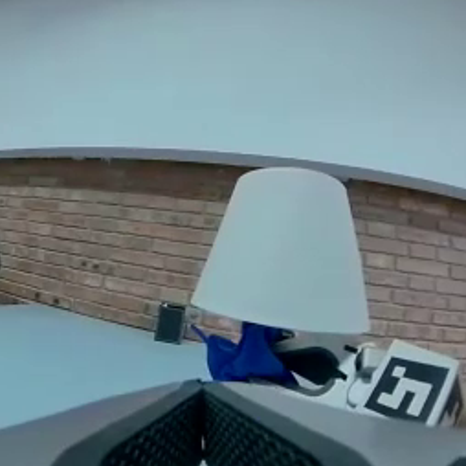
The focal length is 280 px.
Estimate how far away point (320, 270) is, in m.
0.264
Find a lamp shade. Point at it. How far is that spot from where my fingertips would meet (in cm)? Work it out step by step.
Where the fingertips would meet: pixel (219, 369), depth ≈ 11.0 cm
Lamp shade: pixel (285, 257), depth ≈ 26.8 cm
Ahead = object depth − fingertip depth = 26.8 − 11.0 = 15.8 cm
Right of the fingertips ≈ 7.6 cm
Down from the fingertips ≈ -3.8 cm
Straight-line distance = √(ahead² + right² + down²) = √(15.8² + 7.6² + (-3.8)²) = 17.9 cm
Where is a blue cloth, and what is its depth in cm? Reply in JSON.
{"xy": [244, 358], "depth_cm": 27.0}
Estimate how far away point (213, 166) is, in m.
1.090
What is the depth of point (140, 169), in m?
1.149
